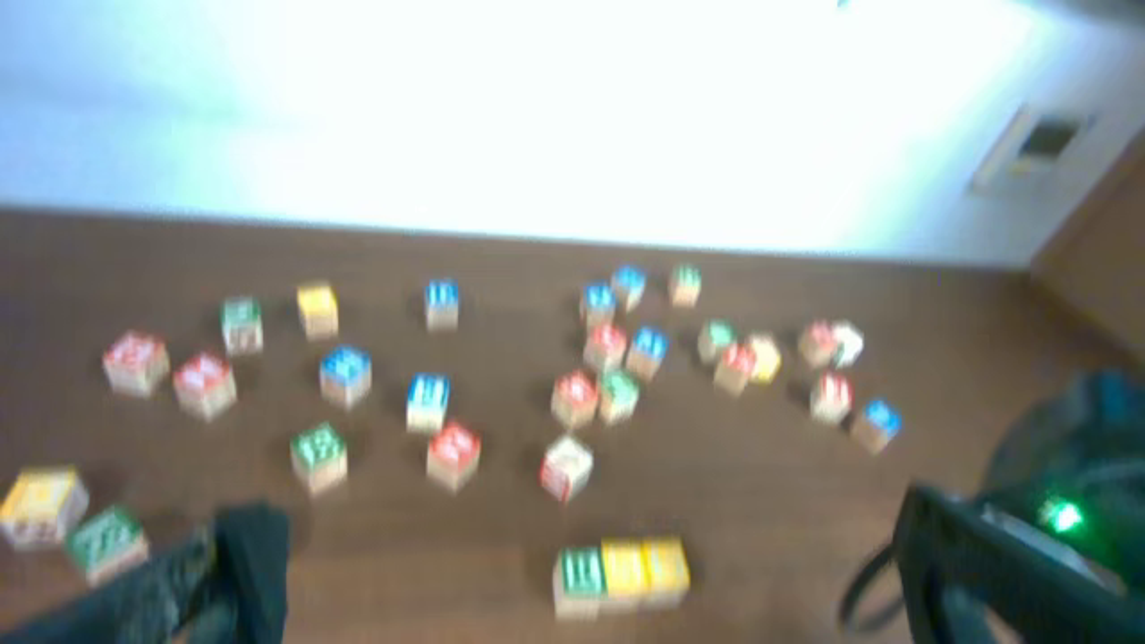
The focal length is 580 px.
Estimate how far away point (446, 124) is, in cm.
64.3
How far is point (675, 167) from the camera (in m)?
0.736
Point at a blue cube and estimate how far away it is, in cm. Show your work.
Location: (426, 401)
Edge pixels: (425, 432), (430, 375)
Apparent size = sqrt((430 - 425)^2 + (432 - 375)^2) = 57 px
Real size ≈ 4.8 cm
Distance = focal length * real size / apparent size = 580 * 4.8 / 57 = 48.8 cm
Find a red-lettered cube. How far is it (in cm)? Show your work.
Location: (136, 364)
Edge pixels: (114, 389), (158, 338)
Apparent size = sqrt((158 - 114)^2 + (389 - 338)^2) = 67 px
Real size ≈ 5.4 cm
Distance = focal length * real size / apparent size = 580 * 5.4 / 67 = 46.7 cm
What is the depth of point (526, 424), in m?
0.519
